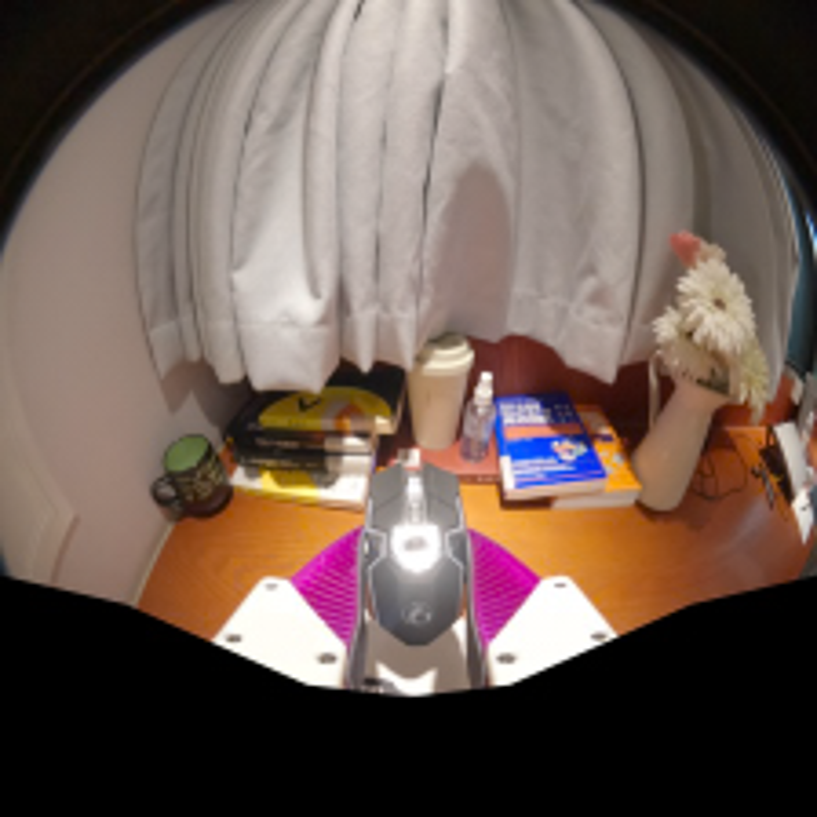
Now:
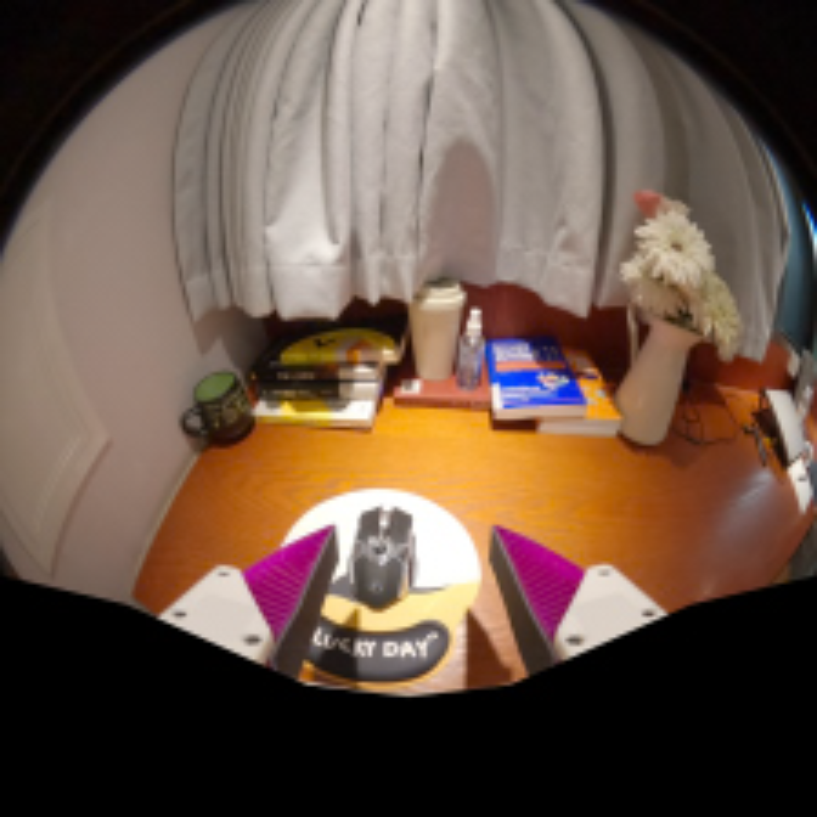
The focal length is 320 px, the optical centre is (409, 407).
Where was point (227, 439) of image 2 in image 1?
[203, 512]
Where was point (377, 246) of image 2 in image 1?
[370, 299]
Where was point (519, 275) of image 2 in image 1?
[533, 327]
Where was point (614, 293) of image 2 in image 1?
[638, 348]
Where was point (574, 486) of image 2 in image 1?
[590, 570]
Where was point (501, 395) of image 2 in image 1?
[513, 471]
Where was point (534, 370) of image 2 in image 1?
[548, 437]
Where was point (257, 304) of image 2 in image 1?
[225, 368]
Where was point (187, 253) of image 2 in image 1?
[151, 297]
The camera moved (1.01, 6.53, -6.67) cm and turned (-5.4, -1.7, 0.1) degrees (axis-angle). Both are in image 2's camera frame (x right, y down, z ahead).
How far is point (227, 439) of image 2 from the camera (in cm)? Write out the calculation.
Match in image 1: (203, 512)
Lens distortion: too large to triangulate
Depth ≈ 47.1 cm
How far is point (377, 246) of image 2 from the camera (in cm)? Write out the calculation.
Match in image 1: (370, 299)
Lens distortion: too large to triangulate
Depth ≈ 36.2 cm
